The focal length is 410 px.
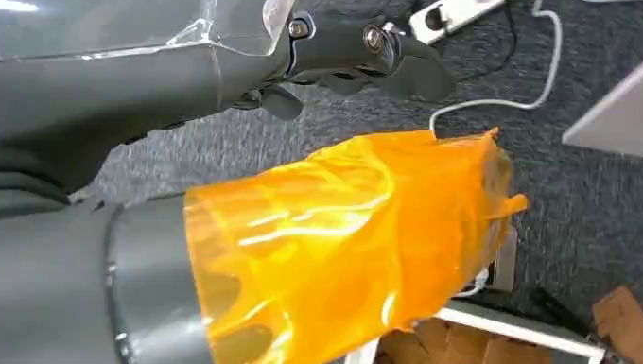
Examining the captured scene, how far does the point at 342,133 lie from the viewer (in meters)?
0.653

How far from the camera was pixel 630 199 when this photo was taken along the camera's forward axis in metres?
0.616

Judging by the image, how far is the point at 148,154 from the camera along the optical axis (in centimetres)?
66.5

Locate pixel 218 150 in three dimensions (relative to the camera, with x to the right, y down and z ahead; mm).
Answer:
(-162, -49, 664)

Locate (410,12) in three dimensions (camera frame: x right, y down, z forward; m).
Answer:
(0.144, -0.272, 0.658)

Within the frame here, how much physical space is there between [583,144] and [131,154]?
0.706m

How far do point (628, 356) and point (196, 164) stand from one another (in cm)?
74.0

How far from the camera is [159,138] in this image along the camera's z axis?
26.23 inches

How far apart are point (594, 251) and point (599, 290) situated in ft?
0.200

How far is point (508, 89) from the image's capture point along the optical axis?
640 mm

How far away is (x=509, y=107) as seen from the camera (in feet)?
2.092

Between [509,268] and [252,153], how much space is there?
43.9 cm

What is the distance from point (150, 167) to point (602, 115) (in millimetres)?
635

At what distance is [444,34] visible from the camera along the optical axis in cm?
64.3

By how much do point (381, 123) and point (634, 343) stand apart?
0.523 m

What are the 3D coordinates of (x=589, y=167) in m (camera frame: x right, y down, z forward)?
(0.424, -0.023, 0.623)

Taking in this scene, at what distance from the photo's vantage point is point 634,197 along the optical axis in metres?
0.615

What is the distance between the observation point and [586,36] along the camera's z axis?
2.105 feet
